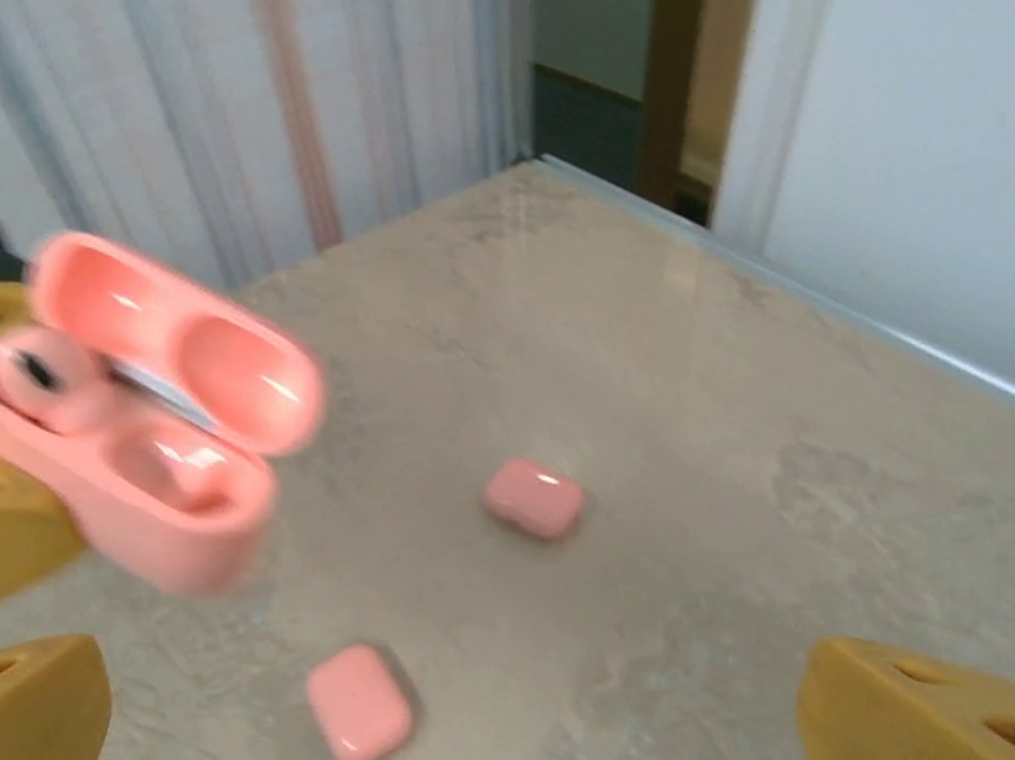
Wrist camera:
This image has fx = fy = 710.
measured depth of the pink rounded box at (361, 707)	14.3 in
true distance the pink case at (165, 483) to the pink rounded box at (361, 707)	11.0 in
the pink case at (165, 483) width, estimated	2.2 in
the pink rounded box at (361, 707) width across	1.7 in
